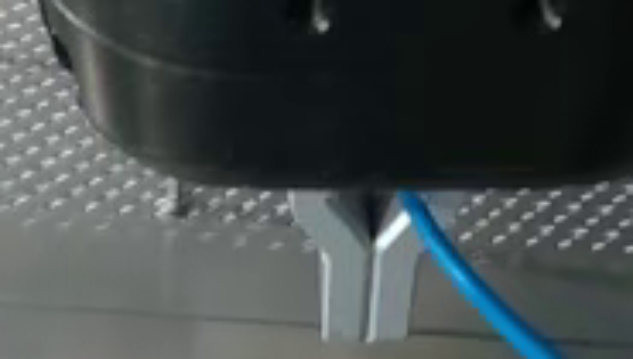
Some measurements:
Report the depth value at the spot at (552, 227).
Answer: approx. 631 mm
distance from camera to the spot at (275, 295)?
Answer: approx. 569 mm
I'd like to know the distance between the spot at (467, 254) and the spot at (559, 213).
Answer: approx. 71 mm
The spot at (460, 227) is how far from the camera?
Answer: approx. 622 mm
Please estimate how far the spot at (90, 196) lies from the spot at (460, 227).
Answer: approx. 218 mm
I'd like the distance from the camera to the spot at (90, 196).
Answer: approx. 599 mm
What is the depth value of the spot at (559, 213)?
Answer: approx. 640 mm
